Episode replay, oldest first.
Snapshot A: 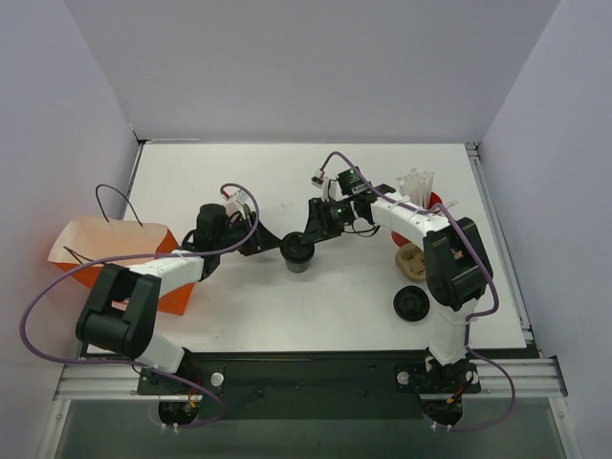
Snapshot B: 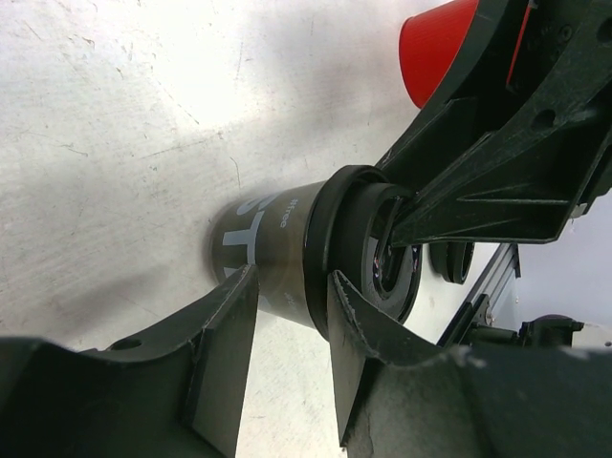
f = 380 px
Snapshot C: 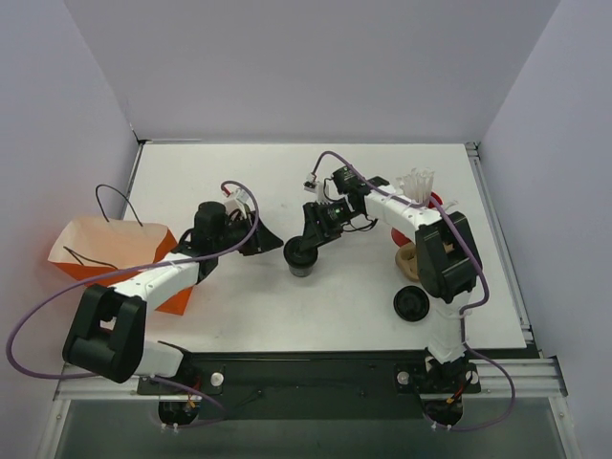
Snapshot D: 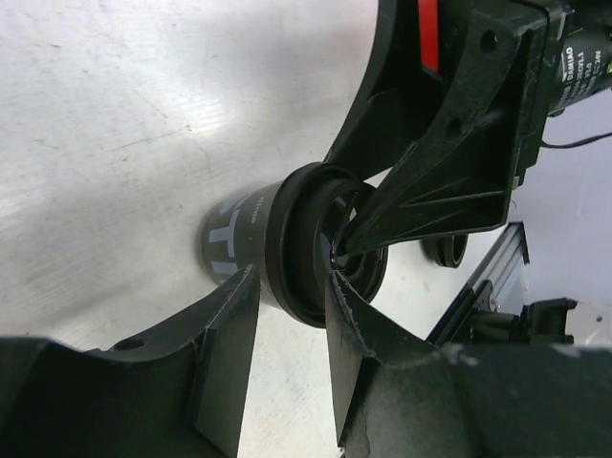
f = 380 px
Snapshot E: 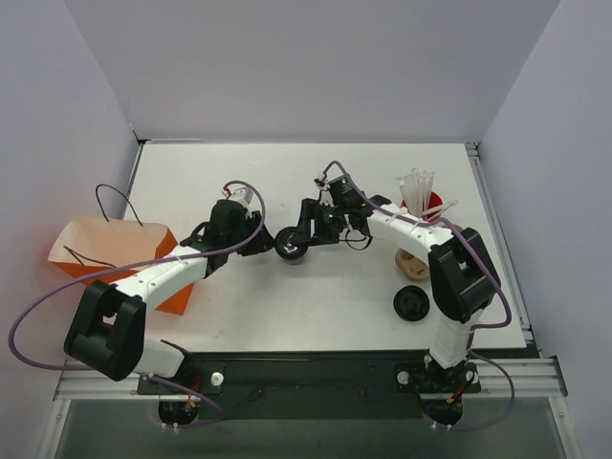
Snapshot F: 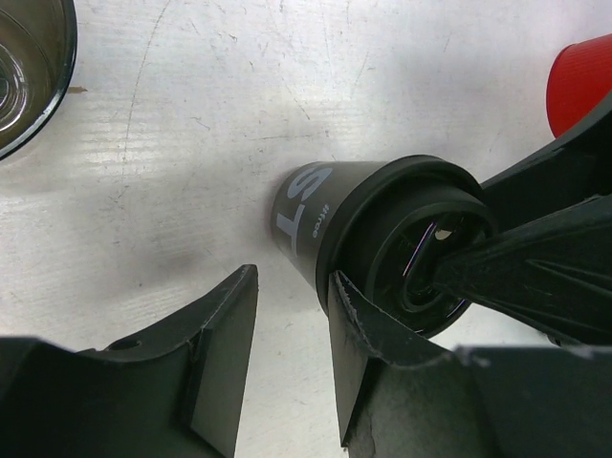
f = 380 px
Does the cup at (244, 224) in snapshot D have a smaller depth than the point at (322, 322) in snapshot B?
No
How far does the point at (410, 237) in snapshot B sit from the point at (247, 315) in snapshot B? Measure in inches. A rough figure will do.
About 4 in
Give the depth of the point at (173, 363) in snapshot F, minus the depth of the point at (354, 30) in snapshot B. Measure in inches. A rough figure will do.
-11 in
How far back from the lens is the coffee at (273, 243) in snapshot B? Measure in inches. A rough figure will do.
About 7 in
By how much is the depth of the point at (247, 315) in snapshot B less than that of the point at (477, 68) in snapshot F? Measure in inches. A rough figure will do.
8 in
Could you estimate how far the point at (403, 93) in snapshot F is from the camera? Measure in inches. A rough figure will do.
About 11 in
